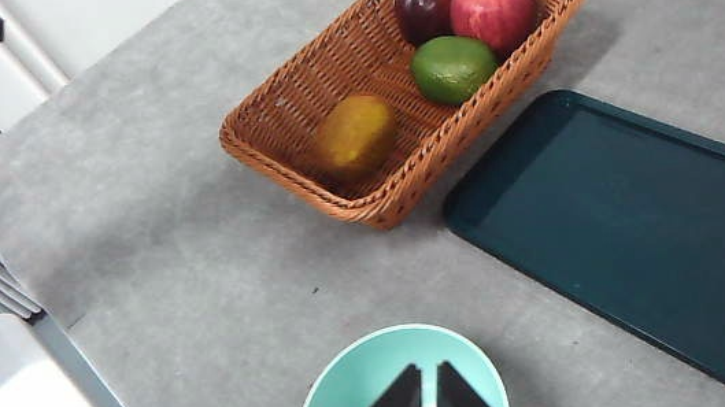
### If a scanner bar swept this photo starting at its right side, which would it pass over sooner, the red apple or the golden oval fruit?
the red apple

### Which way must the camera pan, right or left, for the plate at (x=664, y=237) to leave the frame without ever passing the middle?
left

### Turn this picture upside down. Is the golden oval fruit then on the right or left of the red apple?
right

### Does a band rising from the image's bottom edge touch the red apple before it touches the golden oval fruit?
no

